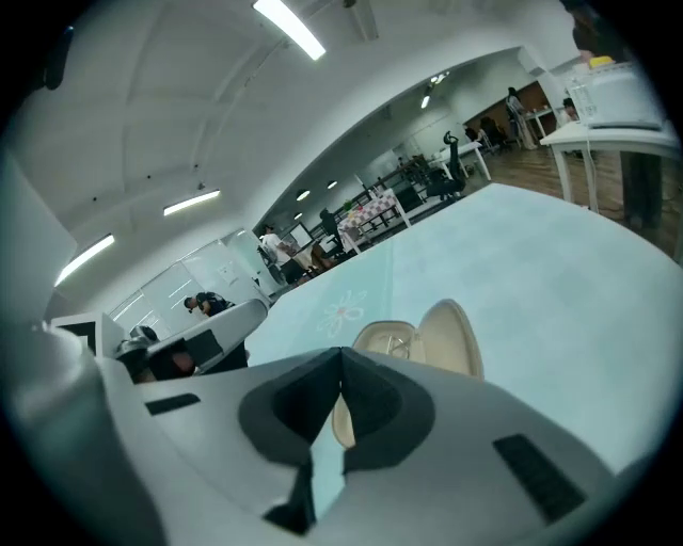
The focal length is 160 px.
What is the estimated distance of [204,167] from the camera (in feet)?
7.985

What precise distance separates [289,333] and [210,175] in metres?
4.409

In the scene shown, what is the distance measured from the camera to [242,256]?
12.751 ft

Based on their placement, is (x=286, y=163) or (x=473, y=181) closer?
(x=473, y=181)

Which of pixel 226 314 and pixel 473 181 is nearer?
pixel 226 314

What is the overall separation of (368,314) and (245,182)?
15.227ft

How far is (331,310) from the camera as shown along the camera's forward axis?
438 mm

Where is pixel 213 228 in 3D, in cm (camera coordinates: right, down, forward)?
(-322.2, -106.7, 338.7)

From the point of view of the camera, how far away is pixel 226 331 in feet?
0.343

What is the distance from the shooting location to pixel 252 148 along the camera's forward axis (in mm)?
2895

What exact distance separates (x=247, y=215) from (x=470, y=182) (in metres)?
5.491

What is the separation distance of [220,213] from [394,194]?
4324 mm

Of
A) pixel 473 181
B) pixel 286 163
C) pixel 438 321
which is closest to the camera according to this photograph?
pixel 438 321

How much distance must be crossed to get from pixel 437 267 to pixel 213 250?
14.430ft

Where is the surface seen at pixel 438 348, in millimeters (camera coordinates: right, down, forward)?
(101, 81, 145)

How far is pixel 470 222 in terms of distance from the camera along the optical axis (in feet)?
1.101

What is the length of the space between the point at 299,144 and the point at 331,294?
3524 mm

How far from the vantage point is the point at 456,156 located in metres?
1.605

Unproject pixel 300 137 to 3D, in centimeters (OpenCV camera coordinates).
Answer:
(-81.9, -267.5, 262.1)

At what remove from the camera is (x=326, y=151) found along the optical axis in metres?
2.755

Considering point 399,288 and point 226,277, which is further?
point 226,277

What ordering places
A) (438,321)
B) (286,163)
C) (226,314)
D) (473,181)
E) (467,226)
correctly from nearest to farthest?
1. (226,314)
2. (438,321)
3. (467,226)
4. (473,181)
5. (286,163)

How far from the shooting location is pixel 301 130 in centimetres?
253.7
